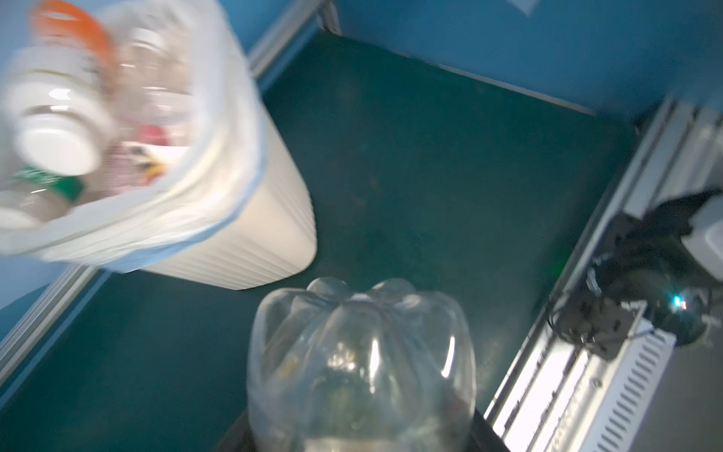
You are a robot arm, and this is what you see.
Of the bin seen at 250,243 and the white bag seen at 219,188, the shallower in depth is the white bag.
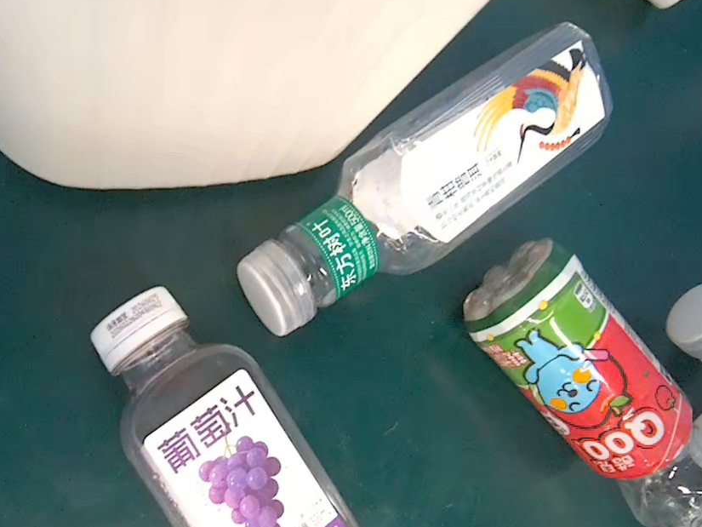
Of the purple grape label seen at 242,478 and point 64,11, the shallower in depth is point 64,11.
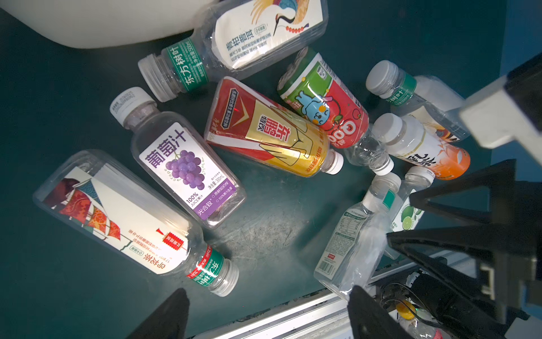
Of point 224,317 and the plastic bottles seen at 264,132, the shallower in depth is the plastic bottles seen at 264,132.
